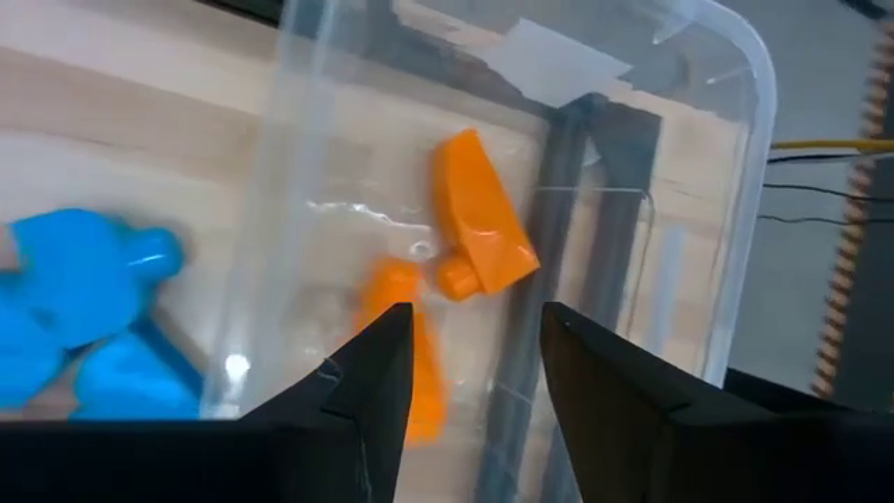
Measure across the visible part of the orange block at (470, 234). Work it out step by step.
Actual size ≈ 8.9 cm
Opposite edges: (433, 158), (497, 290)
Size in pixels = √((497 - 433)² + (290 - 158)²) = 147 px
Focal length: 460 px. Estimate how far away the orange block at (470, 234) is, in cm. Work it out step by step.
Distance from the camera = focal length × actual size / size in pixels = 460 × 8.9 / 147 = 27.9 cm
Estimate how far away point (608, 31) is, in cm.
19.1
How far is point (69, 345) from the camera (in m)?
0.213
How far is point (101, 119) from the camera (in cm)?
23.9
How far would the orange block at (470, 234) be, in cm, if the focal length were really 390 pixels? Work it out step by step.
Distance from the camera = focal length × actual size / size in pixels = 390 × 8.9 / 147 = 23.6 cm
